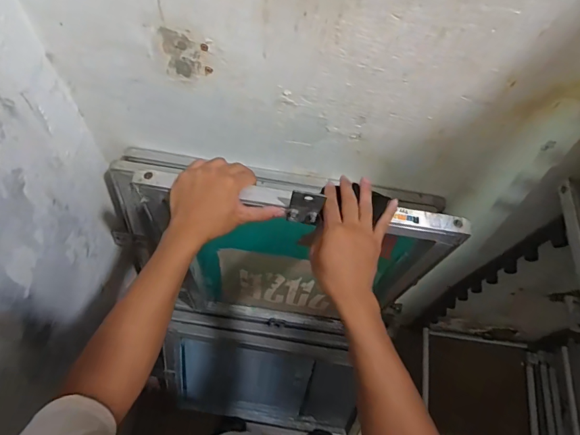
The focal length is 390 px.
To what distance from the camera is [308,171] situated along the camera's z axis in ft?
2.537

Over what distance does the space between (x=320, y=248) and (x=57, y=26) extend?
506 mm

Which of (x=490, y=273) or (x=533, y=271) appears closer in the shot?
(x=490, y=273)

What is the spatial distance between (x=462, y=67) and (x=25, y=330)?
2.640 ft

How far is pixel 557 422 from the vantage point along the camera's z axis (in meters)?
1.431

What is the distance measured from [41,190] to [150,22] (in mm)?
338

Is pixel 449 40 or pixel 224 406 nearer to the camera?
pixel 449 40

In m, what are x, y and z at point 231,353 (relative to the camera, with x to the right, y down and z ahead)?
(-0.185, 0.431, 1.226)

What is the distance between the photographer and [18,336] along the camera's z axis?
64.1cm

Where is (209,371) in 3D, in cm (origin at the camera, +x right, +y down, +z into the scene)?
(-26.2, 50.2, 126.6)

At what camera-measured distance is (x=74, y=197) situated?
0.752m

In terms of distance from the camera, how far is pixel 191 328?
1.136 m

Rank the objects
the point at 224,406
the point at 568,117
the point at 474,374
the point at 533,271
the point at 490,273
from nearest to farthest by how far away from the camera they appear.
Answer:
the point at 568,117
the point at 490,273
the point at 533,271
the point at 224,406
the point at 474,374

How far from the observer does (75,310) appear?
0.803m

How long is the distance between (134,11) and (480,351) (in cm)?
168.8

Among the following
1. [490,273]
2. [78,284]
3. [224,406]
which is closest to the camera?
[78,284]

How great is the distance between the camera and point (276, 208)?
53.0 centimetres

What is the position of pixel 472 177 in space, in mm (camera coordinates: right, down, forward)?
(354, -78, 753)

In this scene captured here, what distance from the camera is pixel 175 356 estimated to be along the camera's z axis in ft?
3.974

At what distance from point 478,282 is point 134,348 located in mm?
937

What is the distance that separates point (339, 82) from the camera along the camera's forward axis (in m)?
0.588

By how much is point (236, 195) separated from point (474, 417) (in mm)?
1519

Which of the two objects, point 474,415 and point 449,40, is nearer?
point 449,40
